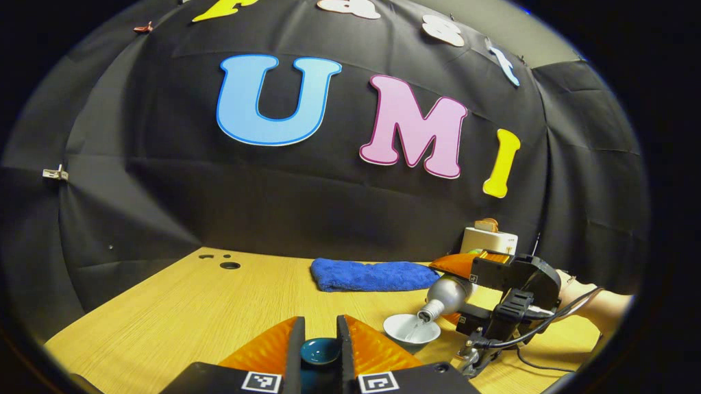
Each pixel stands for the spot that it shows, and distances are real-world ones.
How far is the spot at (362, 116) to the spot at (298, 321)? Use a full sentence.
The segment joining the spot at (362, 116) and the spot at (298, 321) has a length of 57.6 cm.
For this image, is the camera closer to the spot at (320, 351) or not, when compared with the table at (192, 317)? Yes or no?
yes
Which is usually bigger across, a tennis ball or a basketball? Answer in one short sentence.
A basketball is much bigger across than a tennis ball.
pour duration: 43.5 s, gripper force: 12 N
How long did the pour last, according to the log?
43.5 seconds
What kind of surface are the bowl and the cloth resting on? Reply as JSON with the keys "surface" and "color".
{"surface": "wooden table", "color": "light tan"}
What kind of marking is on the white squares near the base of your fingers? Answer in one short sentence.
They have black-and-white square marker patterns printed on them.
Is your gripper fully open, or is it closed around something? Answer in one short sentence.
My gripper is closed around a small teal object.
